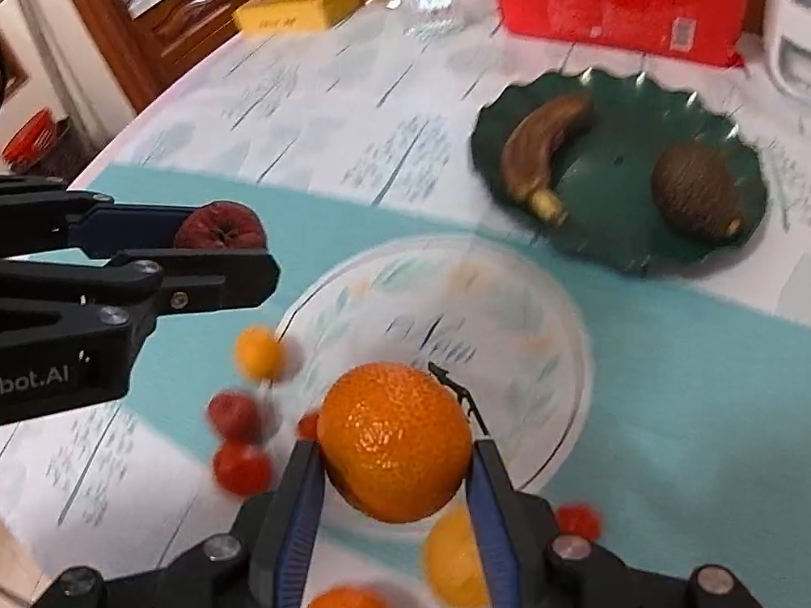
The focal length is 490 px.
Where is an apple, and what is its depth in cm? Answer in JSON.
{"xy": [219, 225], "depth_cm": 14.9}
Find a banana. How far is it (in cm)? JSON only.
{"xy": [534, 141], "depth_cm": 33.1}
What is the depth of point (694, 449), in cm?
22.9
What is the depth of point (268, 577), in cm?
7.3
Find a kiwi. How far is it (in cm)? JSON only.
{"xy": [695, 196], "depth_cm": 26.2}
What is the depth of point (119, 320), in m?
0.09
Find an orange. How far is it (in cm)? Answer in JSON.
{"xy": [394, 433], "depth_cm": 10.8}
